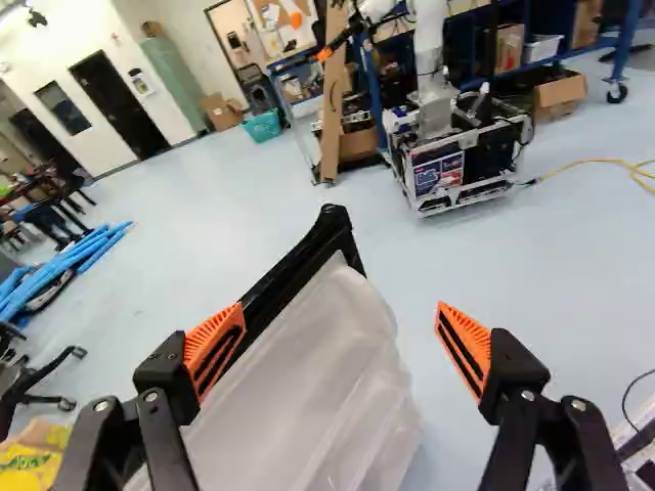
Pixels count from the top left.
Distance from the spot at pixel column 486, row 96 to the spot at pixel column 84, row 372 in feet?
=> 8.2 feet
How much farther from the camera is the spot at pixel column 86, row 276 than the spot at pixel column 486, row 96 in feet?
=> 4.0 feet
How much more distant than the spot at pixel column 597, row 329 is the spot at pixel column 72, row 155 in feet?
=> 14.4 feet
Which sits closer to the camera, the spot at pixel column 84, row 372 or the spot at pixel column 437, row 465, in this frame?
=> the spot at pixel column 437, row 465
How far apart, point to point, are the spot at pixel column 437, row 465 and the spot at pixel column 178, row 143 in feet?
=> 22.1 feet
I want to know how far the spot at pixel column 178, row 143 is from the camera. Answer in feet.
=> 17.4 feet
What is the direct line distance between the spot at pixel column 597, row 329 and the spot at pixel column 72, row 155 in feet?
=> 27.8 feet
